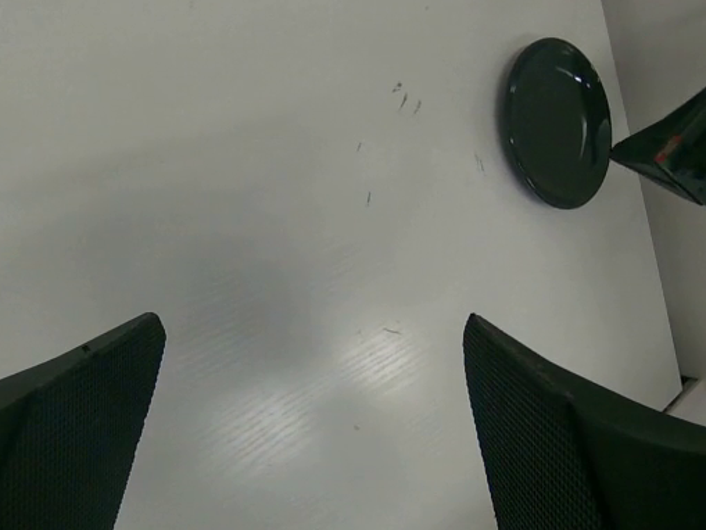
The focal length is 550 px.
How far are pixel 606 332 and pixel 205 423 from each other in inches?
16.25

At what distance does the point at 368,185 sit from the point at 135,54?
17.0 cm

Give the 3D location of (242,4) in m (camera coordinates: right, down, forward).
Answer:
(-0.068, -0.160, 0.331)

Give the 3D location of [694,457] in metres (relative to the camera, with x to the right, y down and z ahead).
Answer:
(0.035, 0.020, 0.056)

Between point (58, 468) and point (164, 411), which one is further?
point (164, 411)

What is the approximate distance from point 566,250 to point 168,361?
14.81 inches

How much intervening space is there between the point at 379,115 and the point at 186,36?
0.14 meters

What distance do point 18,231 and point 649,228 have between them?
603 mm

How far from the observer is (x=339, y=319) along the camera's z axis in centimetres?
36.9

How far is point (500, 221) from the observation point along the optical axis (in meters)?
0.46

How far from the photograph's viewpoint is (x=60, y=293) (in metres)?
0.27

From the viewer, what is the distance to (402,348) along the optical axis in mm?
401

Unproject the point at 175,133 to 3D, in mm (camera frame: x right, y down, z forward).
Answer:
(-102, -75, 307)

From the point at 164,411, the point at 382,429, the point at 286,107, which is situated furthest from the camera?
the point at 382,429

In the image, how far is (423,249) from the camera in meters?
0.41

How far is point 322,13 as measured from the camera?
0.36 m

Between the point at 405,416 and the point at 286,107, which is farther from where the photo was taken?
the point at 405,416

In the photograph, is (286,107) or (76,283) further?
(286,107)

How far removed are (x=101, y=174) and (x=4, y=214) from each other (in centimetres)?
5.1

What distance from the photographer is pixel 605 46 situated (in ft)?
1.83

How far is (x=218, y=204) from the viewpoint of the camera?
321mm

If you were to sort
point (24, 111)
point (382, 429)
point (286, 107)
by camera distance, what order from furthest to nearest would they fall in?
point (382, 429) → point (286, 107) → point (24, 111)

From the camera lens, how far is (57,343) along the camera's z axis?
0.27 metres
